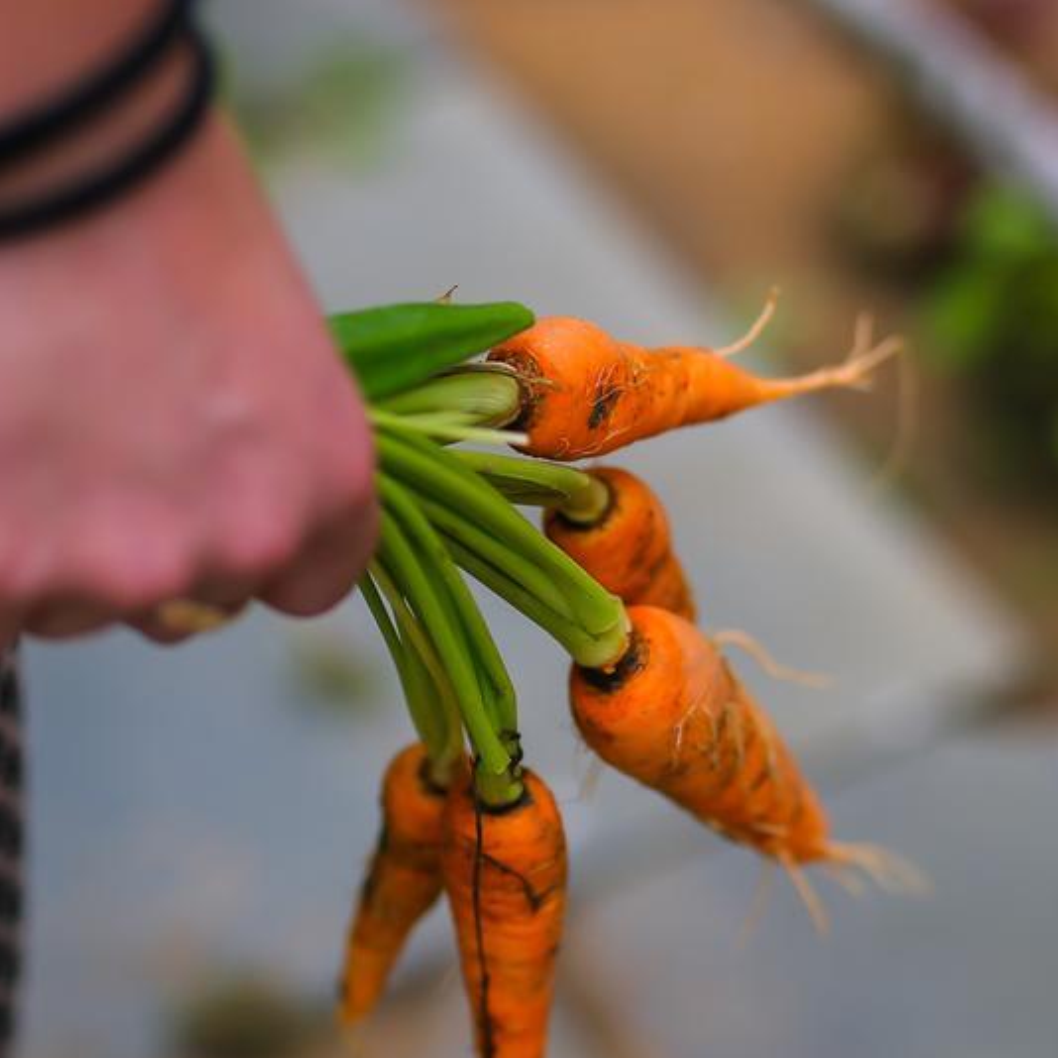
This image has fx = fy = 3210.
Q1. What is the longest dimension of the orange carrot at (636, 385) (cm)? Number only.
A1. 7.0

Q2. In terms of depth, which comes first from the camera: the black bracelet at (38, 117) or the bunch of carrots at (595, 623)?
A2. black bracelet

